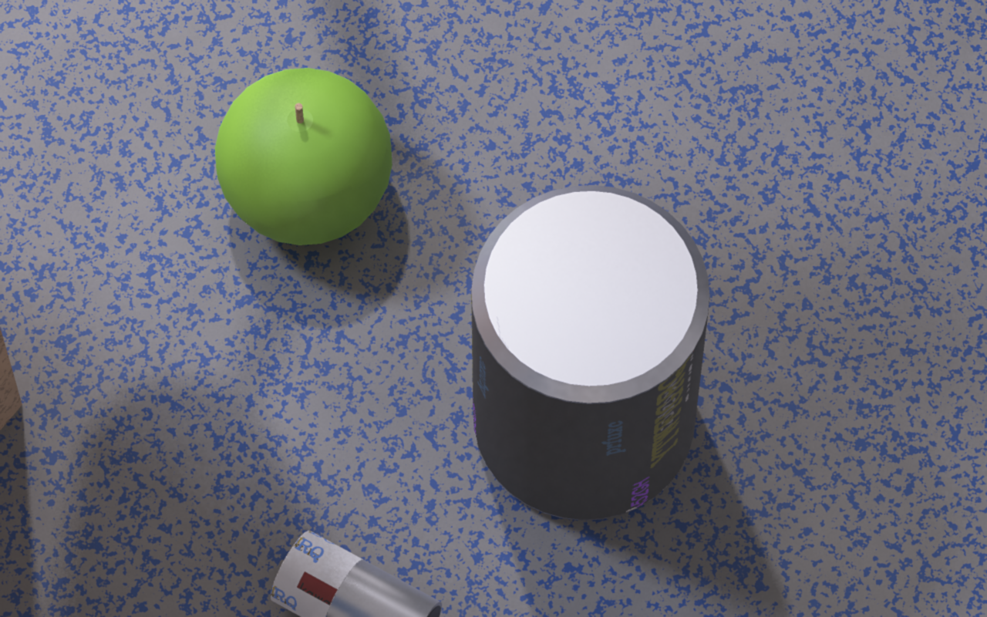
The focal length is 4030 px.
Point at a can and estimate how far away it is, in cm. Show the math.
Pixel: (587, 350)
Edge pixels: (472, 340), (702, 364)
Span in pixels = √((702 - 472)² + (364 - 340)²) = 231 px
Actual span ≈ 7.3 cm
Depth = focal length × actual span / span in pixels = 4030 × 7.3 / 231 = 127.4 cm
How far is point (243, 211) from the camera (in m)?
1.35
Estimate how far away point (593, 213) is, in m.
1.26
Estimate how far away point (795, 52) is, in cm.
140.5
